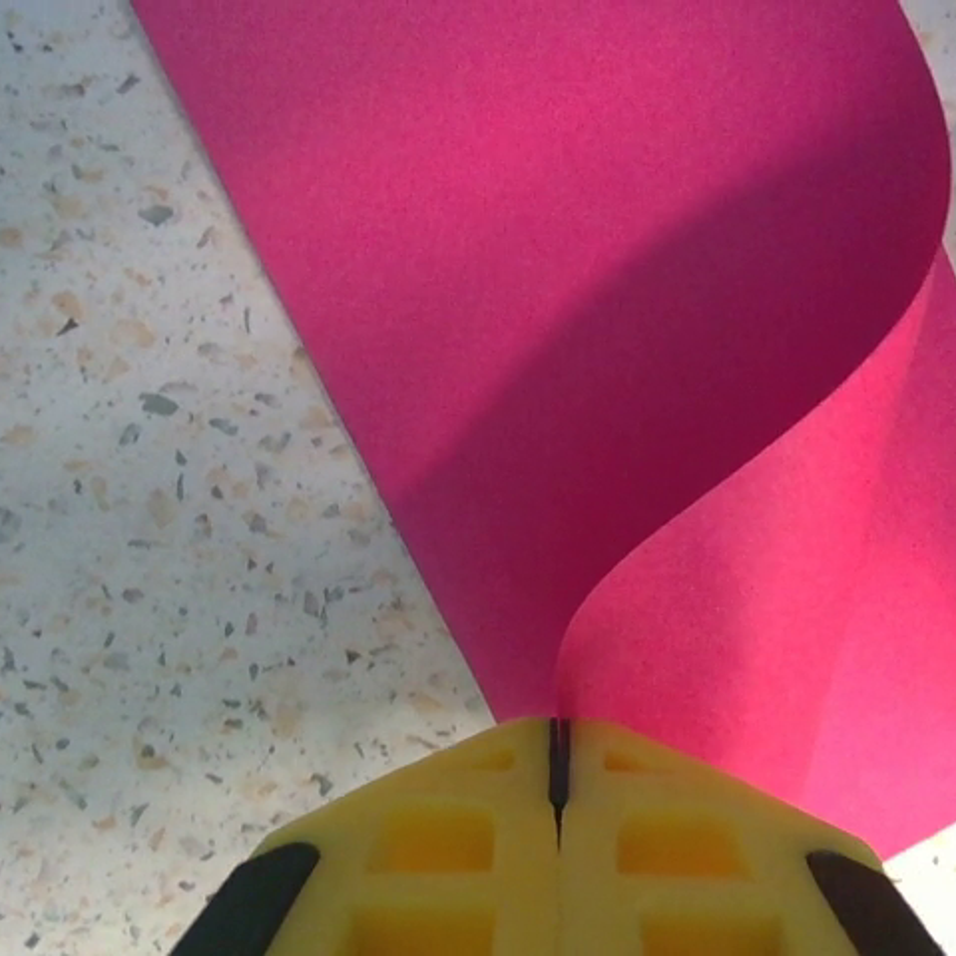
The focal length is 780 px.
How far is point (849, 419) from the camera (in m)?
0.122
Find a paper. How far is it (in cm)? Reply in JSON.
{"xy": [606, 263], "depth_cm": 11.6}
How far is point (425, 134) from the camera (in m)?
0.111
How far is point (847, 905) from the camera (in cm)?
5.4
